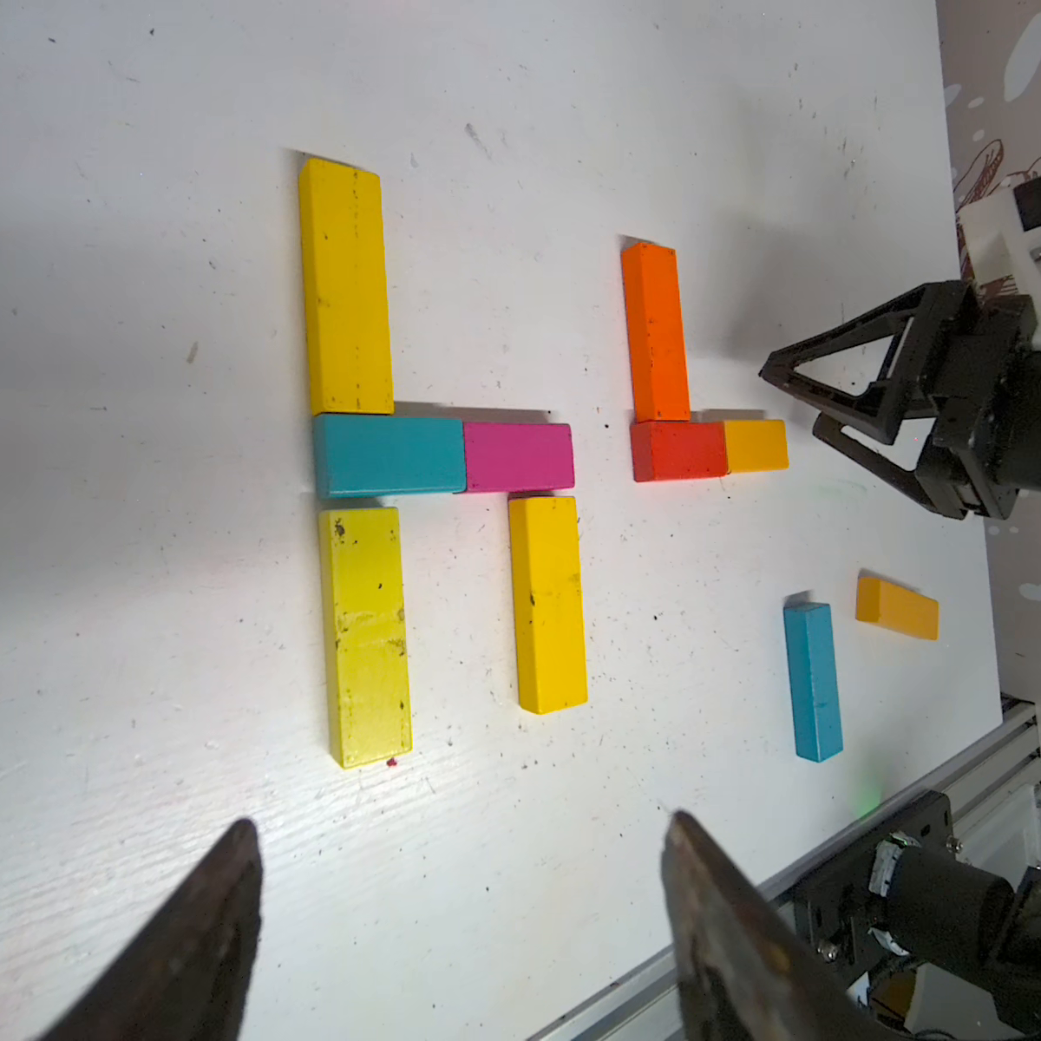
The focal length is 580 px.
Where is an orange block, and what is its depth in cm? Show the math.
Location: (647, 262)
Endpoints: (648, 243), (663, 419)
Apparent span = √((663 − 648)² + (419 − 243)²) = 177 px
Physical span ≈ 8.8 cm
Depth = focal length × physical span ÷ apparent span = 580 × 8.8 ÷ 177 = 28.8 cm
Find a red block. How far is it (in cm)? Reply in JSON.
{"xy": [677, 449], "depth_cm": 30.8}
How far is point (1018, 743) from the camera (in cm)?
53.8
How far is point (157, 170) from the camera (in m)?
0.202
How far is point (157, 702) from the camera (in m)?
0.193
